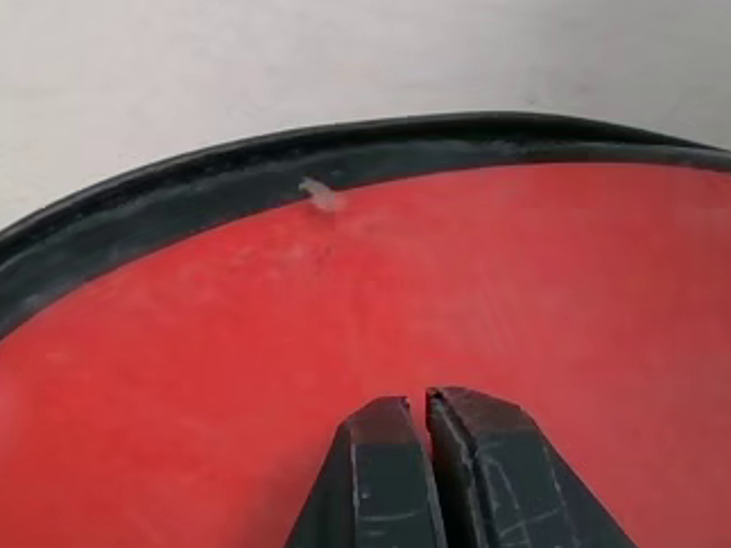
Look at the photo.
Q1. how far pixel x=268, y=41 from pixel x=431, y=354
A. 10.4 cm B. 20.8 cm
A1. A. 10.4 cm

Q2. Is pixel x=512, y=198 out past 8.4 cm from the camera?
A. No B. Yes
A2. B. Yes

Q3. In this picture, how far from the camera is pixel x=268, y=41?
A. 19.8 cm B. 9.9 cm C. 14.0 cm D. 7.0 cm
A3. A. 19.8 cm

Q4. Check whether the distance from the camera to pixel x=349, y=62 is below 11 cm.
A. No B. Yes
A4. A. No

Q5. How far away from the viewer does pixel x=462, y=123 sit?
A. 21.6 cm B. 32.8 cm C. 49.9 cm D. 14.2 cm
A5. D. 14.2 cm

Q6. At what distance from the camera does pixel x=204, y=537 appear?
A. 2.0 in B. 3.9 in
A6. B. 3.9 in

